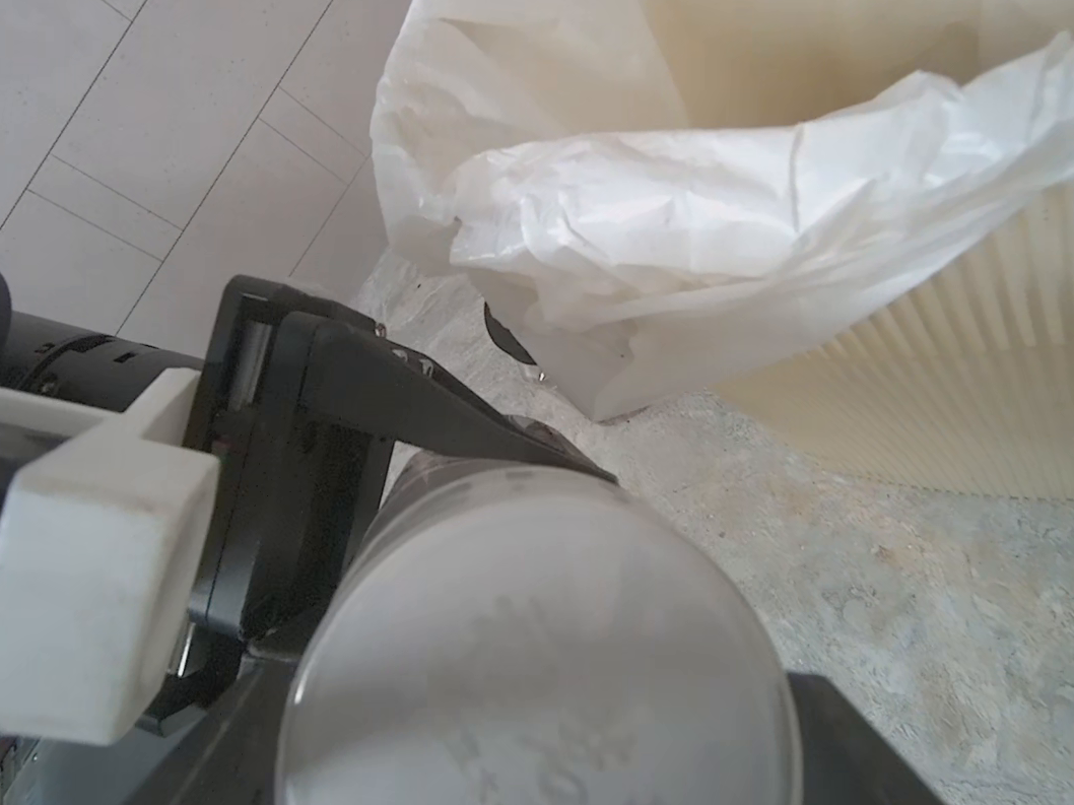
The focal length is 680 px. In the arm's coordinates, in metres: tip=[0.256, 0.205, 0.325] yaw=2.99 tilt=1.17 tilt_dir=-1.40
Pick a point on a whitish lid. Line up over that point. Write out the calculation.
Whitish lid: at (533, 680)
Going straight down, the gripper lands at: (531, 704)
Offset right in the image ≈ 0.010 m
Offset up in the image ≈ 0.000 m
Image right, in the arm's axes = (cos(yaw), sin(yaw)) = (cos(2.99), sin(2.99)) = (-0.989, 0.151)
Image up, in the arm's axes = (-sin(yaw), cos(yaw)) = (-0.151, -0.989)
Move = offset right * image right + offset up * image up = 0.010 * (-0.989, 0.151) + 0.000 * (-0.151, -0.989) = (-0.010, 0.002) m
New position = tip + move = (0.256, 0.205) + (-0.010, 0.002) = (0.246, 0.207) m
Distance to move = sqrt((-0.010)^2 + 0.002^2) = 0.010 m
Lined up already (within 0.02 m)? 0.010 < 0.02, so yes
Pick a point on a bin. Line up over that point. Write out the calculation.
Bin: at (1060, 366)
Going straight down, the gripper lands at: (531, 704)
Offset right in the image ≈ 0.083 m
Offset up in the image ≈ 0.081 m
Image right, in the arm's axes = (cos(yaw), sin(yaw)) = (cos(2.99), sin(2.99)) = (-0.989, 0.151)
Image up, in the arm's axes = (-sin(yaw), cos(yaw)) = (-0.151, -0.989)
Move = offset right * image right + offset up * image up = 0.083 * (-0.989, 0.151) + 0.081 * (-0.151, -0.989) = (-0.094, -0.068) m
New position = tip + move = (0.256, 0.205) + (-0.094, -0.068) = (0.162, 0.137) m
Distance to move = sqrt((-0.094)^2 + (-0.068)^2) = 0.116 m
Lined up already (within 0.02 m)? 0.116 >= 0.02, so no
